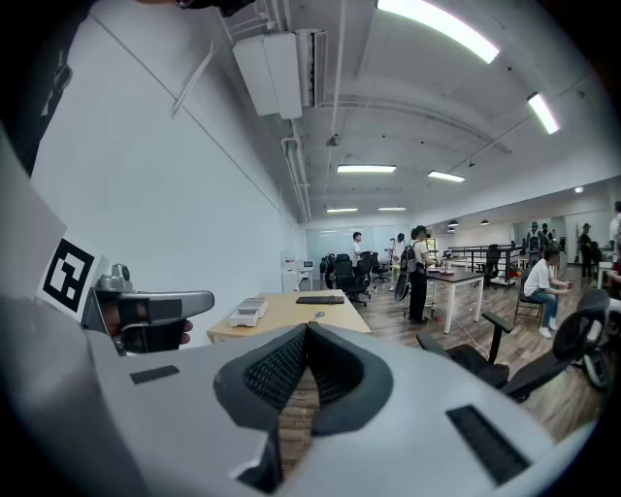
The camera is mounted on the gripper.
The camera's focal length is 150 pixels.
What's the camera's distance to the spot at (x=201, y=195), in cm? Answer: ~81cm
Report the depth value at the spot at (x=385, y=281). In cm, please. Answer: ~481cm
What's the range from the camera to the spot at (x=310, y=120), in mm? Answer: ~2175mm
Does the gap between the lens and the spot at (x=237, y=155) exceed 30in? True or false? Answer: true
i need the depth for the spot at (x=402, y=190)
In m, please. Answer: ~5.27m
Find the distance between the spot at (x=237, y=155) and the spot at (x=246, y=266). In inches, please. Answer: ~45in
